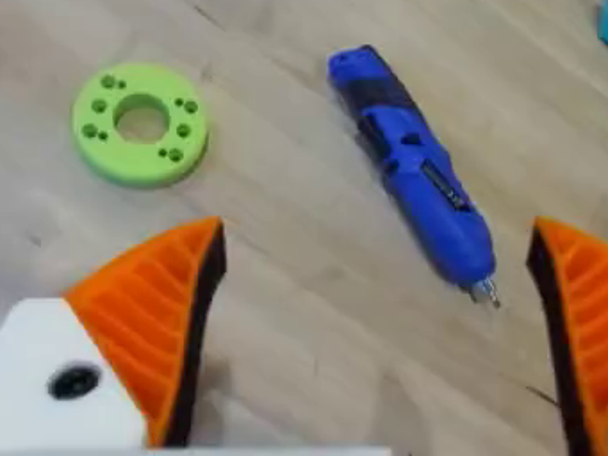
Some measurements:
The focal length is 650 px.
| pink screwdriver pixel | No pink screwdriver in view. |
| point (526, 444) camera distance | 509 millimetres. |
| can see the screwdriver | Yes. |
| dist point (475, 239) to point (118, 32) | 303 millimetres. |
